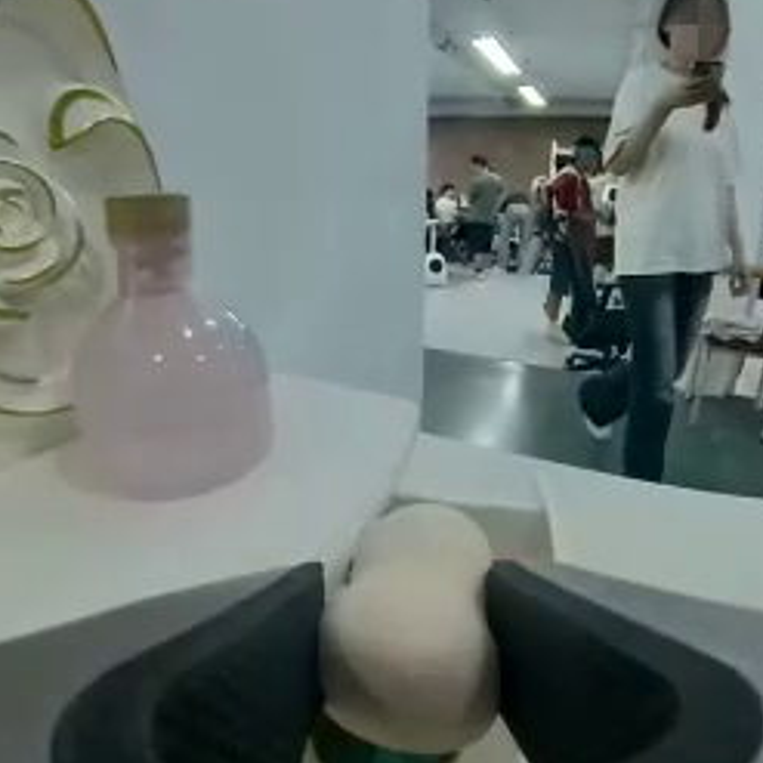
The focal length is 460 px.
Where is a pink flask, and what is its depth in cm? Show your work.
Pixel: (168, 390)
Edge pixels: (81, 347), (257, 347)
Span in the image = 257 - 81 = 176 px
Physical span ≈ 6.4 cm
Depth = focal length × physical span / span in the image = 460 × 6.4 / 176 = 16.7 cm
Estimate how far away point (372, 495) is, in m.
0.17
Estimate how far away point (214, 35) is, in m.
0.25
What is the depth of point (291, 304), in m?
0.38
